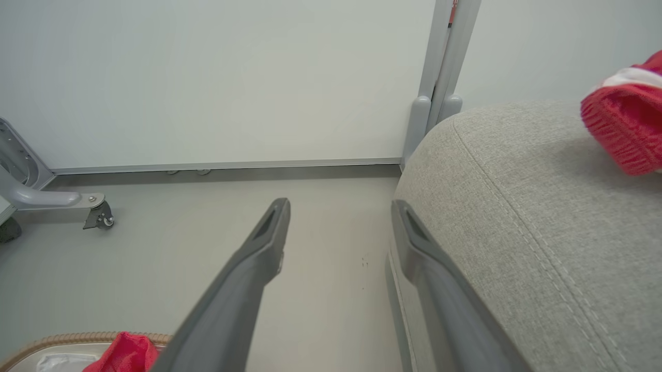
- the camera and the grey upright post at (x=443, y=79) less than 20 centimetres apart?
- no
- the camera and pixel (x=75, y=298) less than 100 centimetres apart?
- yes
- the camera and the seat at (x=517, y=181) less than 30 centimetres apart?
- yes
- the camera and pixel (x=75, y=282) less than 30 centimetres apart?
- no
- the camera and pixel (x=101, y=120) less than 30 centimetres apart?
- no
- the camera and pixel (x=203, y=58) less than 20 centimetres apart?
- no
